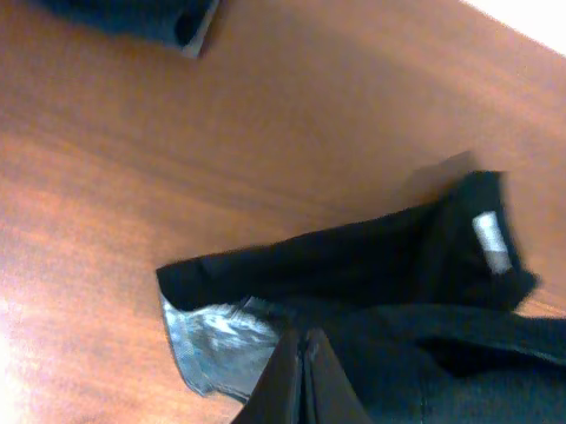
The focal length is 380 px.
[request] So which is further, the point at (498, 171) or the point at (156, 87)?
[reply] The point at (498, 171)
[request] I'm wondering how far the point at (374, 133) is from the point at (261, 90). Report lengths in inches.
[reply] 6.4 inches
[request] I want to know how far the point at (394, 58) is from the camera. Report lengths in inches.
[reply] 21.1 inches
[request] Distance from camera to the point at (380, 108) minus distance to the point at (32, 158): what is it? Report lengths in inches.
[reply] 3.6 inches
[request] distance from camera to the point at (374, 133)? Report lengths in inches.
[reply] 20.5 inches
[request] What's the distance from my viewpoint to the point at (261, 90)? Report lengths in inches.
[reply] 19.4 inches
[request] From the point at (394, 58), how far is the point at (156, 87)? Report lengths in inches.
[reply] 12.8 inches
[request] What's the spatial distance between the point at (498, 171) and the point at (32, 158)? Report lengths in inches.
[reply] 24.0 inches
